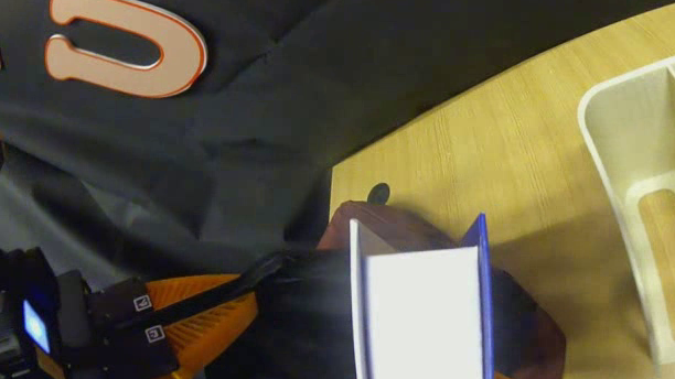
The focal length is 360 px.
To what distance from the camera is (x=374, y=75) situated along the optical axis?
0.493 m

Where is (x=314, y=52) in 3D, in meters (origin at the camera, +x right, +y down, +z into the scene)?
(-0.038, -0.207, 0.440)

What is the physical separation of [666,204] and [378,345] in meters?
0.373

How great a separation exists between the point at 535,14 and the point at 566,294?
0.410 meters

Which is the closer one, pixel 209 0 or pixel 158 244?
pixel 209 0

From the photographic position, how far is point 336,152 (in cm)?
72.4

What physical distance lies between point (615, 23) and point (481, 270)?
574 millimetres

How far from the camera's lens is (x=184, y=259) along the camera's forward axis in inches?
29.94

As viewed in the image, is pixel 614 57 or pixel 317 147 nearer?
pixel 614 57

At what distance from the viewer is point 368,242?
0.370ft

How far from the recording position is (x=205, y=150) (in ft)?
2.206

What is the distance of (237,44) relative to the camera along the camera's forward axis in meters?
0.415

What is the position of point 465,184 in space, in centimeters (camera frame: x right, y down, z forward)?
(19.0, -1.0, 50.0)

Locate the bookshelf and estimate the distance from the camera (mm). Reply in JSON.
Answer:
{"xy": [657, 139], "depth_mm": 218}

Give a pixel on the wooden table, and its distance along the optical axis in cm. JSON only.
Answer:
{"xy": [514, 139], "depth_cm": 45.9}

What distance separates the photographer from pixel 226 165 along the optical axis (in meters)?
0.732

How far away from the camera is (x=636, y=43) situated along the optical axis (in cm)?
33.3

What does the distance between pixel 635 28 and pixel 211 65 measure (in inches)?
24.65

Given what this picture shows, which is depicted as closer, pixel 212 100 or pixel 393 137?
pixel 212 100
